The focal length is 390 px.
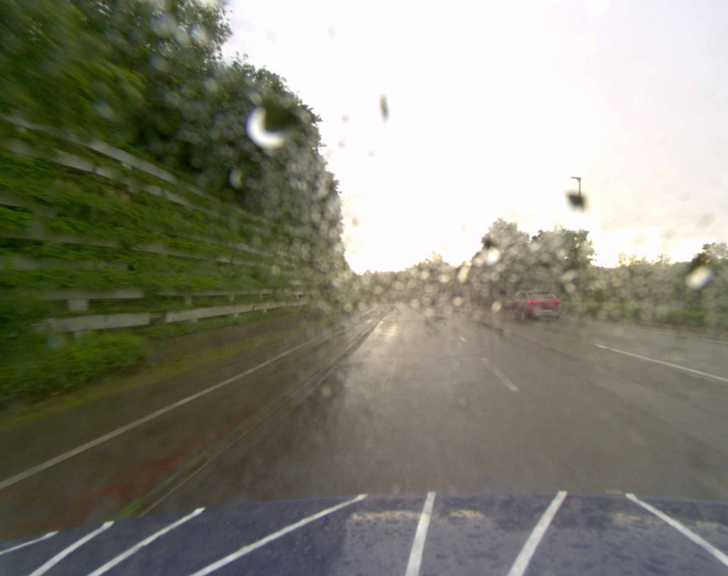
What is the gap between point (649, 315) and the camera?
13.7m

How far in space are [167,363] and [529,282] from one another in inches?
1254

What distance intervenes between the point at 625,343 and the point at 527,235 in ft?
104

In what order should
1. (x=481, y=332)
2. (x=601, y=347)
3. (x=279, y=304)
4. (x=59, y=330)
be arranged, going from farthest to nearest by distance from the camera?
1. (x=279, y=304)
2. (x=481, y=332)
3. (x=601, y=347)
4. (x=59, y=330)

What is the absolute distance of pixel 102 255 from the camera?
29.7 feet

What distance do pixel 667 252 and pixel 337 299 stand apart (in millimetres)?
68968

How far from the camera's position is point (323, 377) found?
25.2 ft

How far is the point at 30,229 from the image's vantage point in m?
8.08

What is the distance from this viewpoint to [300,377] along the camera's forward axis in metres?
7.78

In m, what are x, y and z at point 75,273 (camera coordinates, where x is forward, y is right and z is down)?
(8.60, -5.36, -0.26)

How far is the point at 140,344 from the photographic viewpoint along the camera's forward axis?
9044 millimetres

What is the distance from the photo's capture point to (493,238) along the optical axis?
131ft

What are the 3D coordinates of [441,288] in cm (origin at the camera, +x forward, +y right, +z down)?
(6442, 1370, 3)

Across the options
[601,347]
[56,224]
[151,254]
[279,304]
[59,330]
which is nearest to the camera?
[59,330]

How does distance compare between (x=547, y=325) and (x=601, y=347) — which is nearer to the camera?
(x=601, y=347)

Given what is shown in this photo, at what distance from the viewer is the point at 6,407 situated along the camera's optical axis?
6.03m

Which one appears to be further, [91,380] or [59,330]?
[59,330]

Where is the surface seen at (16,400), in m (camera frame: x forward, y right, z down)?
(6.09, -4.52, 1.52)

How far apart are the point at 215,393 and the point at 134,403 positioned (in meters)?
1.10

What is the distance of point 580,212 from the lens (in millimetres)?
21461

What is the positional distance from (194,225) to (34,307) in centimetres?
624

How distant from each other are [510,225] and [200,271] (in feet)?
113
